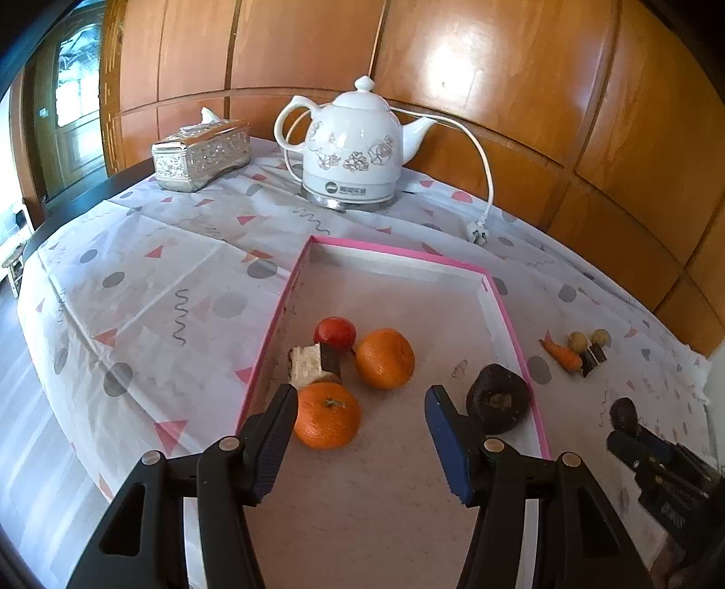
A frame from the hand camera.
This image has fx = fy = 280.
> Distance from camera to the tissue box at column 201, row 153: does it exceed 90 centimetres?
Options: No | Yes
No
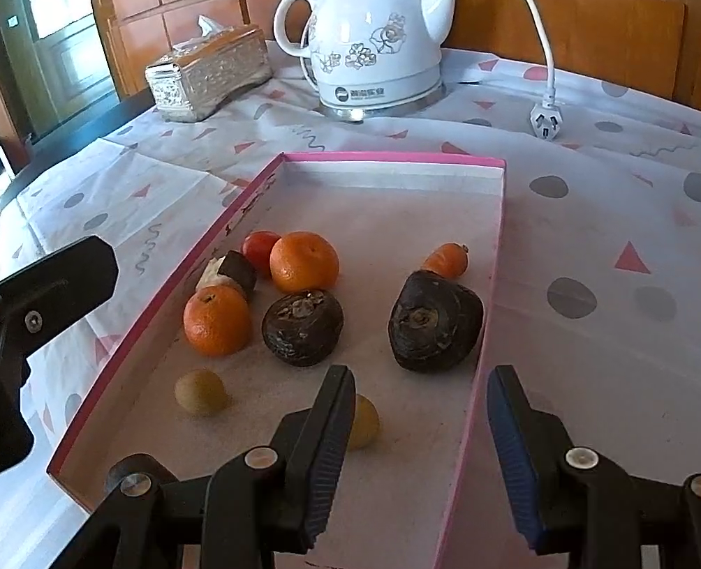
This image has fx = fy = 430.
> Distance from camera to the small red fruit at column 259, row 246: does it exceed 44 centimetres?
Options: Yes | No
No
